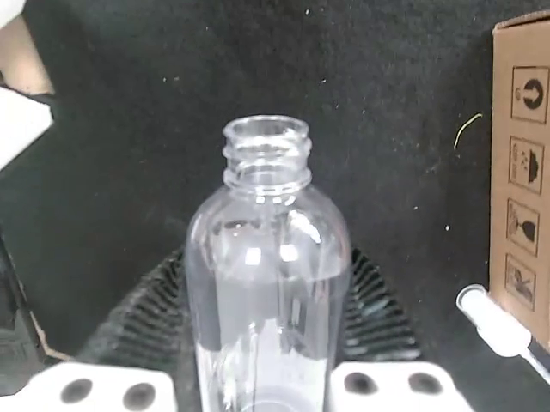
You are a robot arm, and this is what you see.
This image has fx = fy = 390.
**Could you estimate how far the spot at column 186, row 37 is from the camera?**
17.7 centimetres.

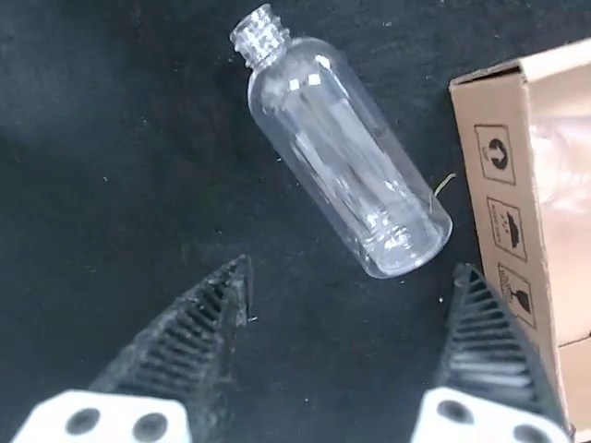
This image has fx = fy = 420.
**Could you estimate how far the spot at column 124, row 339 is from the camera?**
19.5 centimetres.

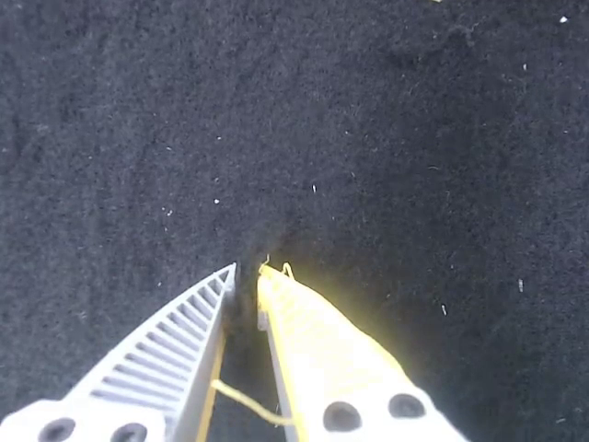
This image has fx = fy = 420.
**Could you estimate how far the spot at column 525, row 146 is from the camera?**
14.6 centimetres.

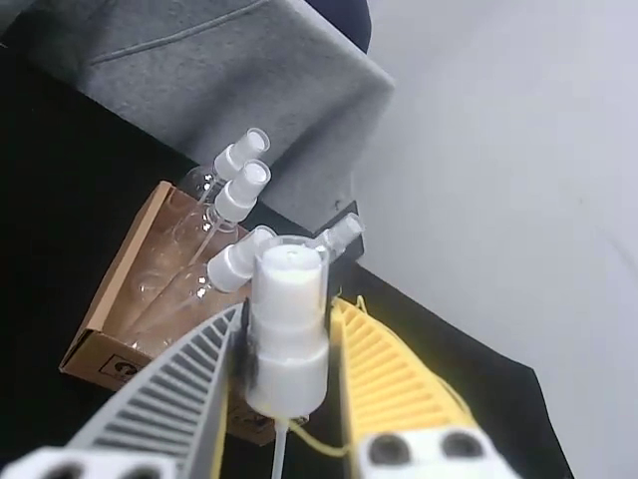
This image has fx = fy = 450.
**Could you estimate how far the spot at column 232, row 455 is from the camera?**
31.7 centimetres.

